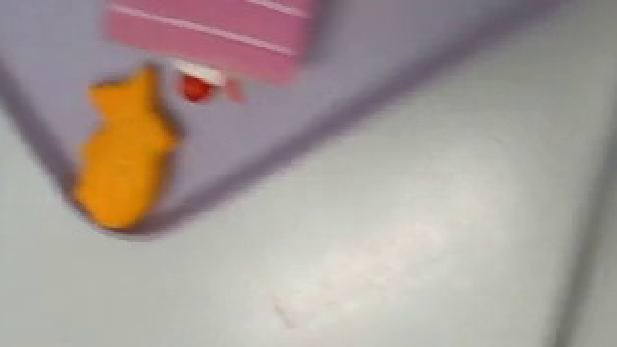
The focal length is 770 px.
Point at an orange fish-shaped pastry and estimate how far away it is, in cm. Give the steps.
Location: (131, 145)
Endpoints: (116, 229), (140, 69)
Size in pixels = √((140 - 116)² + (229 - 69)²) = 162 px
Physical size ≈ 6.2 cm
Depth = focal length · physical size / size in pixels = 770 · 6.2 / 162 = 29.5 cm
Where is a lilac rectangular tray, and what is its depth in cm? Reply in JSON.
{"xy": [22, 4], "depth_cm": 29.1}
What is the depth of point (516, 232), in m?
0.28
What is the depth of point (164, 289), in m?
0.33
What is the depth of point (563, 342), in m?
0.29
